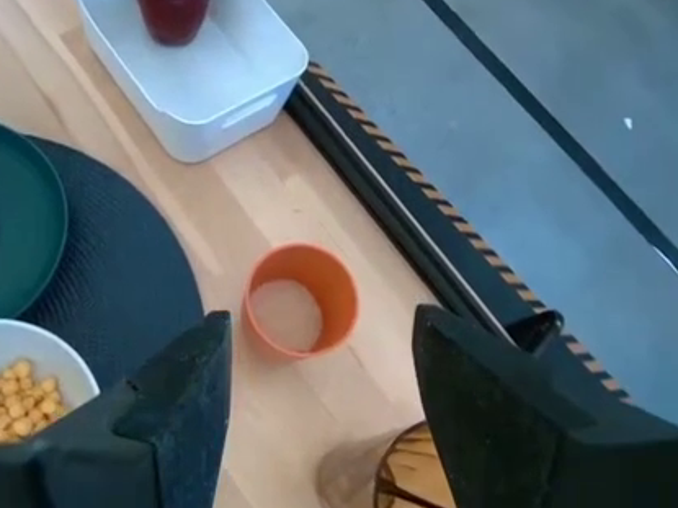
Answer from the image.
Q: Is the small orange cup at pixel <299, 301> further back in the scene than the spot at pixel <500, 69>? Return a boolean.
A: False
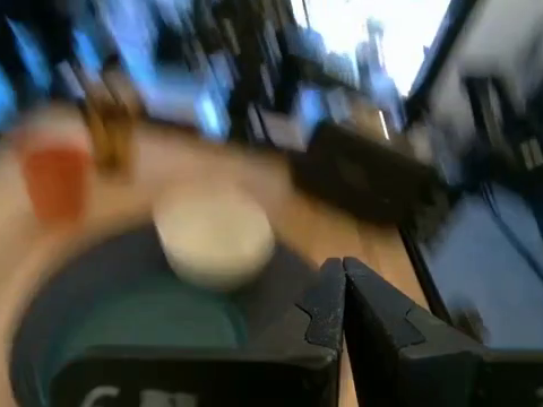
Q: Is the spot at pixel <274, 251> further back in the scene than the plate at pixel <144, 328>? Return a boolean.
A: True
